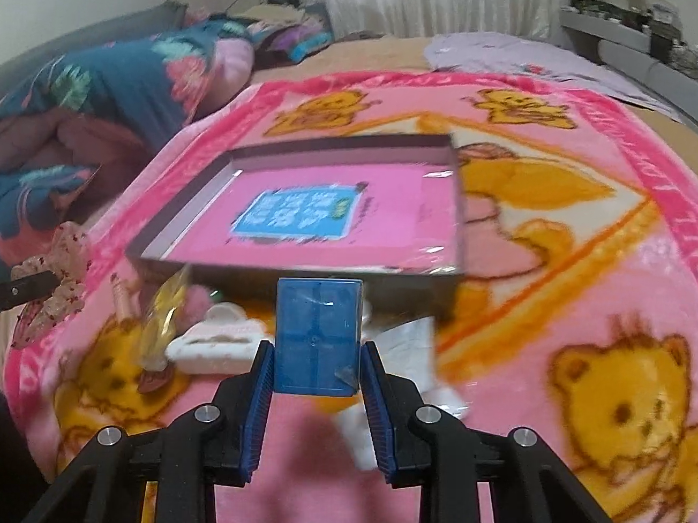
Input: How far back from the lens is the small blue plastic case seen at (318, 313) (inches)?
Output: Approximately 4.4 inches.
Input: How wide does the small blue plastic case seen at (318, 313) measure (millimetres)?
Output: About 29 millimetres across.
